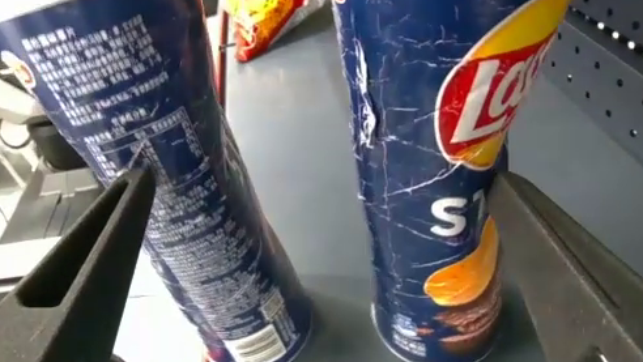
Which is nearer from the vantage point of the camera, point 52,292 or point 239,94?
point 52,292

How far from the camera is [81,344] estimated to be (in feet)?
0.253

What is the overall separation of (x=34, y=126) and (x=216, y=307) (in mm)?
472

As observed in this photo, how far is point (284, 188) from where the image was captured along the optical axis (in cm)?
36.4

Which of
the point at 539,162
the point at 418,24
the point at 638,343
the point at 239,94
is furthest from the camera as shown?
the point at 239,94

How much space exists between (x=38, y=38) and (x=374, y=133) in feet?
0.309

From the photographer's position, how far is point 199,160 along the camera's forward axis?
14.8 centimetres

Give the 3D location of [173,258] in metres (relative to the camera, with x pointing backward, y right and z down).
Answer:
(-0.168, -0.060, 0.031)

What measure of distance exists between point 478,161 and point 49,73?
0.124 meters

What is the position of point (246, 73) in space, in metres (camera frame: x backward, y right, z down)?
(-0.511, -0.091, -0.128)

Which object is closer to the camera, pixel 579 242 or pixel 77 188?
pixel 579 242

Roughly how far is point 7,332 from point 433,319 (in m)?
0.158

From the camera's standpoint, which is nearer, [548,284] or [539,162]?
[548,284]

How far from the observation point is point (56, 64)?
0.110m

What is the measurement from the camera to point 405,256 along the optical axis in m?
0.162

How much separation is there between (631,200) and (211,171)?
0.901 ft

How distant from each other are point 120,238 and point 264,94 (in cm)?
39.2

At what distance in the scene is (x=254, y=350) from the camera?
0.217m

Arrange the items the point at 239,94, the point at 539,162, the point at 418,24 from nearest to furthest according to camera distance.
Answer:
the point at 418,24
the point at 539,162
the point at 239,94

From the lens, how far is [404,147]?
5.01 inches

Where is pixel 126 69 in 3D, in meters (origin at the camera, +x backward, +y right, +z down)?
(-0.116, -0.055, -0.031)

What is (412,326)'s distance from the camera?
19.4 cm

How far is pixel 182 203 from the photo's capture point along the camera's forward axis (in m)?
0.152
